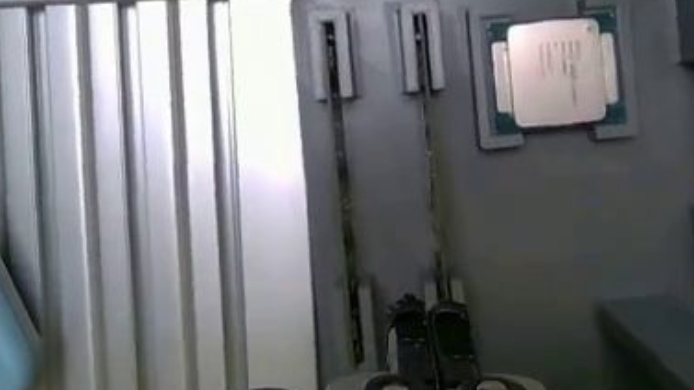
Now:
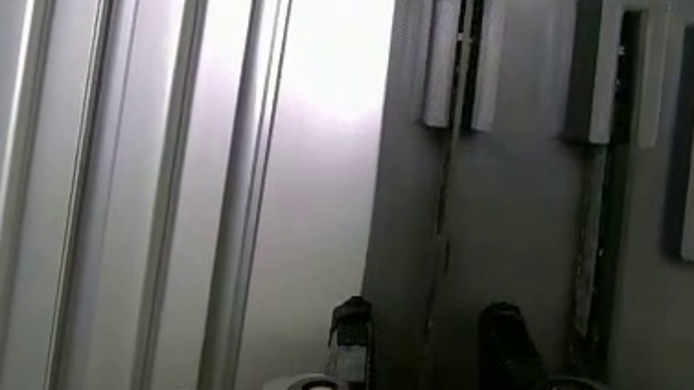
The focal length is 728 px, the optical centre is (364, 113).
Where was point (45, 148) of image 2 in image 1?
[101, 159]
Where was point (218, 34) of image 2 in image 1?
[190, 71]
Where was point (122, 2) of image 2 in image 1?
[130, 64]
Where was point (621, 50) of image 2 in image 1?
[417, 37]
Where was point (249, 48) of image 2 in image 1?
[211, 76]
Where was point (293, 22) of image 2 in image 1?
[234, 56]
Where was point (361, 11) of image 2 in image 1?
[272, 41]
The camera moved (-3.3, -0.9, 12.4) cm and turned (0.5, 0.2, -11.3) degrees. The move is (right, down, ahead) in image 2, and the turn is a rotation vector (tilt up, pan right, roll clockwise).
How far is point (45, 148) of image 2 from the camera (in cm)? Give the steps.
Match in image 1: (101, 159)
Lens distortion: small
With the camera's turn undone = (101, 159) rotated by (-0.5, -0.2, 11.3) degrees = (94, 113)
Shift in x = 94 - 45 = 49 px
Pixels from centre = 94 - 364 = -270 px
Depth = (focal length * move right - pixels from centre * move ahead) / shift = (728 * (-3.3) - (-270) * 12.4) / 49 = (-2402.4 - (-3348)) / 49 = 945.6 / 49 = 19.3 cm
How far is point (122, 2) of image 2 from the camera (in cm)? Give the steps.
Match in image 1: (130, 64)
Lens distortion: small
With the camera's turn undone = (130, 64) rotated by (-0.5, -0.2, 11.3) degrees = (141, 25)
Shift in y = 25 - 2 = 23 px
Pixels from centre = 25 - 113 = -88 px
Depth = (focal length * move down - pixels from centre * move ahead) / shift = (728 * (-0.9) - (-88) * 12.4) / 23 = (-655.2 - (-1091.2)) / 23 = 436 / 23 = 19.0 cm
